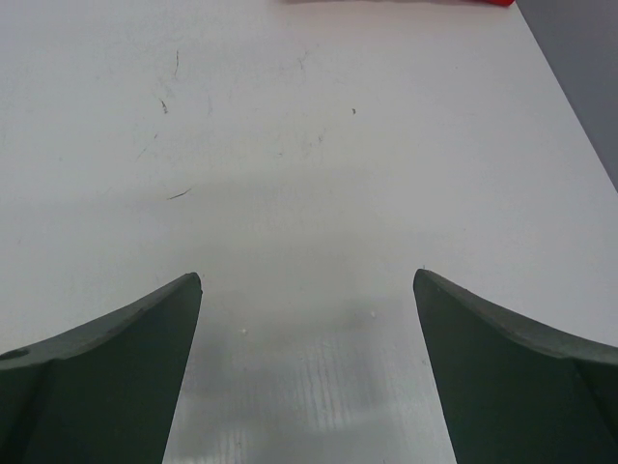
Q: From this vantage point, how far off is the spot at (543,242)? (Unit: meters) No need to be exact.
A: around 0.23 m
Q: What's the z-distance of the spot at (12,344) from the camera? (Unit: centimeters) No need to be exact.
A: around 18 cm
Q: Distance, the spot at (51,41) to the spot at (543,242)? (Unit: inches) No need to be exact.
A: around 14 in
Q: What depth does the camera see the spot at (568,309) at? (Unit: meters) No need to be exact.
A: around 0.21 m
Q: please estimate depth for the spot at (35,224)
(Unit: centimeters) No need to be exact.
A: around 21 cm
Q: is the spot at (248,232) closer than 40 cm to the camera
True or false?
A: true
